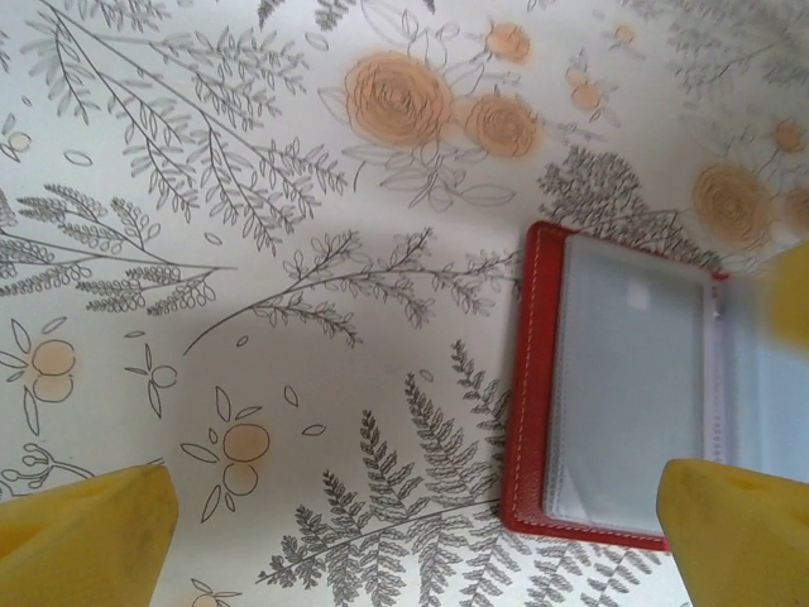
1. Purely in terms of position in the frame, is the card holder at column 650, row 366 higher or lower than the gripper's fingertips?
higher
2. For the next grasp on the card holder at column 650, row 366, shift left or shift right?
right
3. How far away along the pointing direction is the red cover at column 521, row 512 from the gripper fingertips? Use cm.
3.7 cm
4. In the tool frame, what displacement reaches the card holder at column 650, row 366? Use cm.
right 8.1 cm, down 2.1 cm, forward 7.4 cm
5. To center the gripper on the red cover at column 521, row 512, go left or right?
right
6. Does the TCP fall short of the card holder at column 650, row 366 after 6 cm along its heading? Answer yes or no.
yes
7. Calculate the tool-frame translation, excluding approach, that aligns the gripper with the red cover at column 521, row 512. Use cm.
right 3.2 cm, down 5.0 cm
